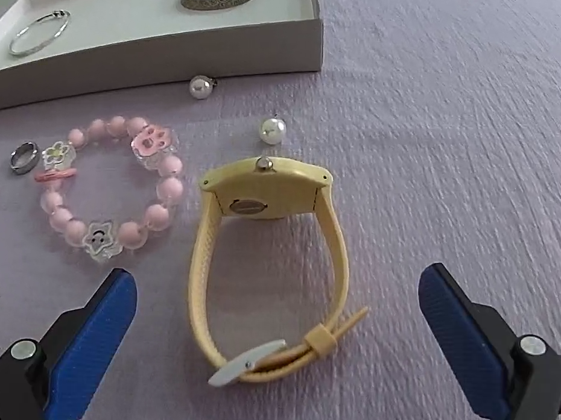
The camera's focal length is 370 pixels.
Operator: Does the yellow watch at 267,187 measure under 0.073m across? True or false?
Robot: True.
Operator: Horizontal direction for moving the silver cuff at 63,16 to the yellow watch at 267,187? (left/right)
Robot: Right.
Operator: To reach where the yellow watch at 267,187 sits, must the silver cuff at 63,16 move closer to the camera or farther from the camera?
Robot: Closer.
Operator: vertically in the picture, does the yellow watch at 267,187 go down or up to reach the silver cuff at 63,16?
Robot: Up.
